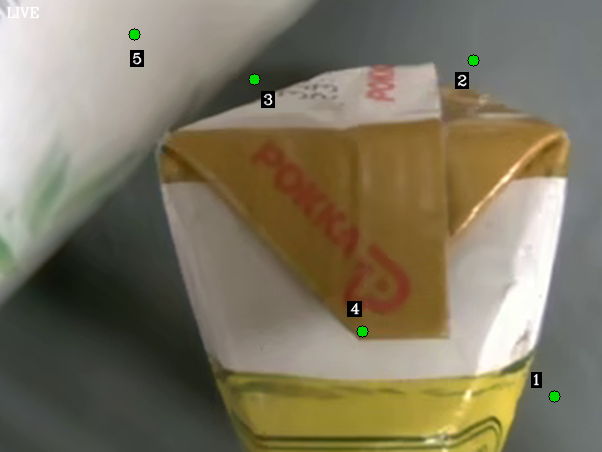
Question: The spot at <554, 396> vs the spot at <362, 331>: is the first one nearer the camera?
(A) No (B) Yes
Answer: A

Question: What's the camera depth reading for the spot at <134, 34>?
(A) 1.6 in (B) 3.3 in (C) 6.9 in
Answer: B

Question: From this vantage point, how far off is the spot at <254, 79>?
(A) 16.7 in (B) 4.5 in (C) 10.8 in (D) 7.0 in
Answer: B

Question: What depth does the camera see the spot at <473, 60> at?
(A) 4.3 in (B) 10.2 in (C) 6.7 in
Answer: A

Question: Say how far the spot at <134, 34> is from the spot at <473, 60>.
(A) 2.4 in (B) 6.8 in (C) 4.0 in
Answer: A

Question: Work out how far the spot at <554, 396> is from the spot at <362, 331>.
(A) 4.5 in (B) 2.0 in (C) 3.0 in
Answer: C

